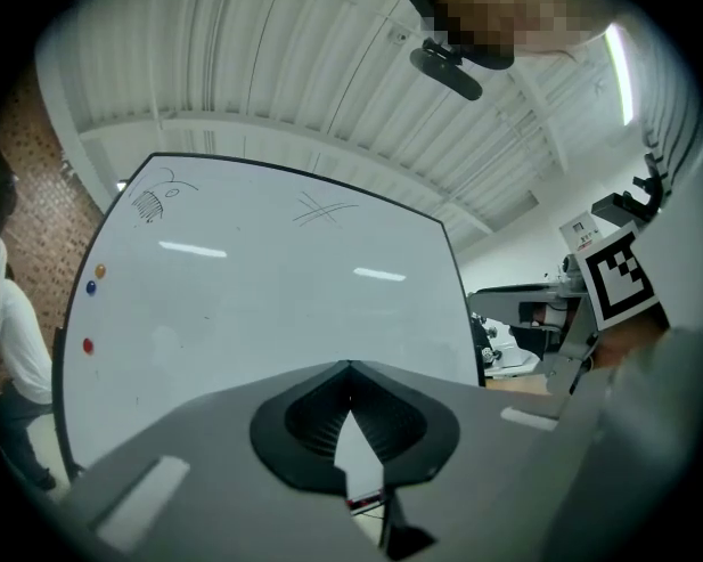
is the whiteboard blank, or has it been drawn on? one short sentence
it's mostly blank, with a few marks near the top.
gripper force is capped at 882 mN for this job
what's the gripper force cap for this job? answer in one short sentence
the gripper force is capped at 882 mN.
How far away does the drawings @ [324, 211] sit from the point where this was shot, in centimeters? A rough figure will do. Answer in a sentence.
The distance between the lens and the drawings @ [324, 211] is 48 cm.
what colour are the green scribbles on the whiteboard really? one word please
black
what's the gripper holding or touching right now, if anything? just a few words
something white and pointed, maybe an eraser or card
